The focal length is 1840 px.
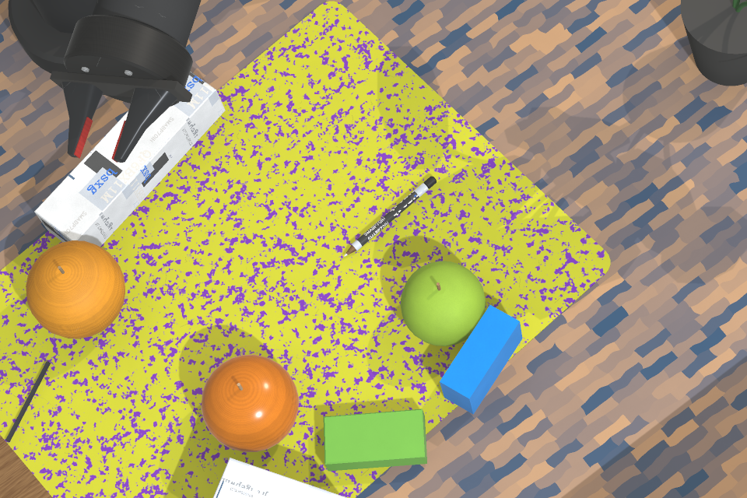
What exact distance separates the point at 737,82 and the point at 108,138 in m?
0.518

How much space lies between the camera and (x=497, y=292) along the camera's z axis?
1.460 meters

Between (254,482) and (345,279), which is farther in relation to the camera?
(345,279)

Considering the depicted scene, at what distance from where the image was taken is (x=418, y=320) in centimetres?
140.7

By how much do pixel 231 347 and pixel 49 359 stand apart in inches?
5.91

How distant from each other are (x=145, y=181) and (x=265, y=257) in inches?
4.71

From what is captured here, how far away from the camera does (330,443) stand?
1408mm

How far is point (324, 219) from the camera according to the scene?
1506mm

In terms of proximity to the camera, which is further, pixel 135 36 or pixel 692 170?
pixel 692 170

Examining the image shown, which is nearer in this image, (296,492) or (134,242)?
(296,492)

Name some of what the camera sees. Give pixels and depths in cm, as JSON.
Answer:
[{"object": "pen", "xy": [391, 215], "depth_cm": 149.2}, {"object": "box", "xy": [128, 184], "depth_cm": 149.8}]

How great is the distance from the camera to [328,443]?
4.619 ft

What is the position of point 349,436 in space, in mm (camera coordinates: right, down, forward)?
(-18, 144, 1408)

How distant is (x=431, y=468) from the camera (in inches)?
55.59

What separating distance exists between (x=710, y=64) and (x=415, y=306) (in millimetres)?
313

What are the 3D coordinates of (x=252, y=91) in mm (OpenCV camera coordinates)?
(-103, -134, 1562)

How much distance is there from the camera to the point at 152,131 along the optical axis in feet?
4.968

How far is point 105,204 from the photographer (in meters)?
1.493
